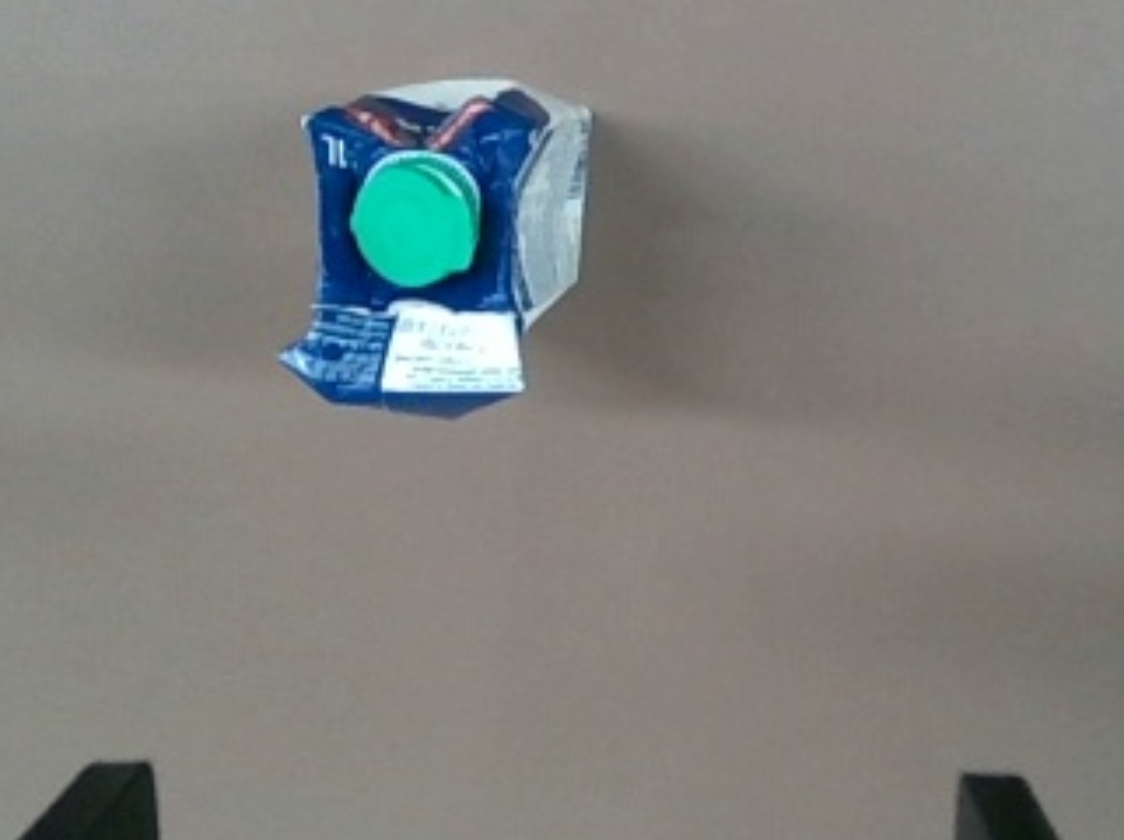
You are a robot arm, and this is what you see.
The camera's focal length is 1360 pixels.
true width of the green cap (centimeters) = 3
camera depth of the green cap (centimeters) = 34
